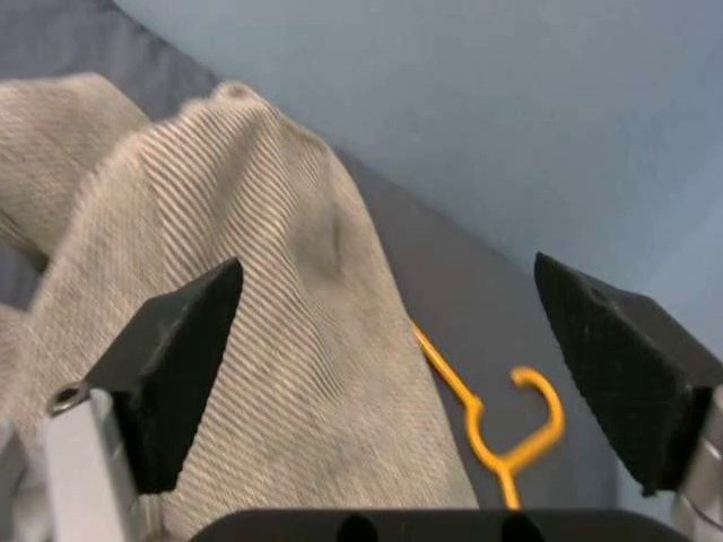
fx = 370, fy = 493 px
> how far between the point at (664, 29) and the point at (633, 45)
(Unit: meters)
0.025 m
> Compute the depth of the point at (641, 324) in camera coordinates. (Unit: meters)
0.080 m
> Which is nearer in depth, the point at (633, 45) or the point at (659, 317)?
the point at (659, 317)
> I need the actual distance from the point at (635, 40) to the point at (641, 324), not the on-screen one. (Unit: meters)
0.416 m
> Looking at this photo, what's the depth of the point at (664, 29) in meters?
0.362 m
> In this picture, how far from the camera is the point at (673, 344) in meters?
0.075 m
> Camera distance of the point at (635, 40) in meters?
0.375 m
